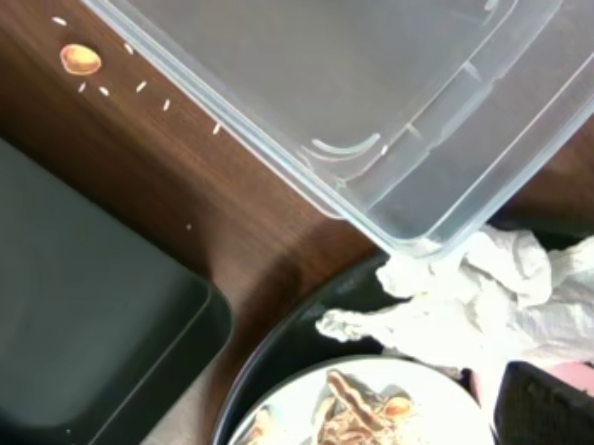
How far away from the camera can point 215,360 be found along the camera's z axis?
1.149 feet

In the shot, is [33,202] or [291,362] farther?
[291,362]

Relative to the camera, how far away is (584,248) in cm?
35.0

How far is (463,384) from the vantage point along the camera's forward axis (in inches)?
15.00

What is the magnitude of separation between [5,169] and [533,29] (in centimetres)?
30.4

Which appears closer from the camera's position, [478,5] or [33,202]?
[33,202]

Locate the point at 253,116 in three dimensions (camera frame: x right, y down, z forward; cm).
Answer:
(-2.5, -6.0, 30.9)

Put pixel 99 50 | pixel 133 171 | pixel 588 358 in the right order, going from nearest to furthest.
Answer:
pixel 99 50 < pixel 133 171 < pixel 588 358

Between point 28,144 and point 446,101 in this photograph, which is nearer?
point 28,144

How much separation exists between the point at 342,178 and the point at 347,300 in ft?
0.245

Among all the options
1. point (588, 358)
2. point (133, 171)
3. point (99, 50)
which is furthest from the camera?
point (588, 358)

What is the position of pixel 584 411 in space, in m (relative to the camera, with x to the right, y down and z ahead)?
(0.038, 0.025, 0.080)

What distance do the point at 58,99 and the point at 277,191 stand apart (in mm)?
133

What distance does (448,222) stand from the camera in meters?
0.244

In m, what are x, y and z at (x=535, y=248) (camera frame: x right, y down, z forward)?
(0.135, 0.014, 0.334)

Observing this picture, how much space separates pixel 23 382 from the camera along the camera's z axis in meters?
0.327

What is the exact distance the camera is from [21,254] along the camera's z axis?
304mm

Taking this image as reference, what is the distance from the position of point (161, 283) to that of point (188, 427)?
0.102 meters

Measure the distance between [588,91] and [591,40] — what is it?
0.041 m

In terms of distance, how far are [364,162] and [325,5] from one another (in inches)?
3.57

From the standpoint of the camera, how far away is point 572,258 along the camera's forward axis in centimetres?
35.3

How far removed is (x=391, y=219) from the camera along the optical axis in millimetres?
276

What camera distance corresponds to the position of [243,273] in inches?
13.27
